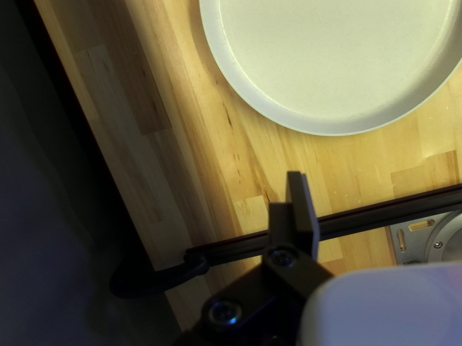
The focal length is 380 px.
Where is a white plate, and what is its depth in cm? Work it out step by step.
Position in the image: (336, 56)
Opposite edges: (216, 61), (459, 61)
Size in pixels = 459 − 216 = 243 px
Actual size ≈ 22.5 cm
Depth = focal length × actual size / size in pixels = 380 × 22.5 / 243 = 35.2 cm
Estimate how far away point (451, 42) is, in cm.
35.3
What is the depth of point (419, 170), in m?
0.404
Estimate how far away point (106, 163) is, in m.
0.416
